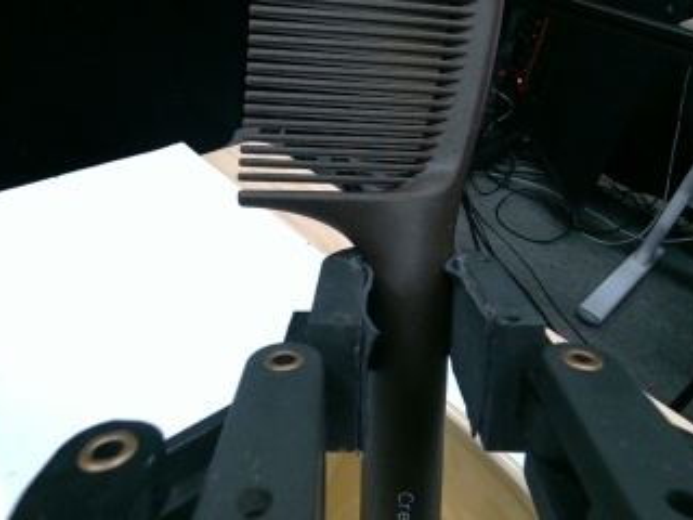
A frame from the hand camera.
The depth at the dark comb at (401, 163) is 9.5 centimetres.
From the lens, the spot at pixel (315, 72) is about 9.4 centimetres away.
In camera coordinates, the cream cup at (471, 477) has a depth of 15.0 centimetres.
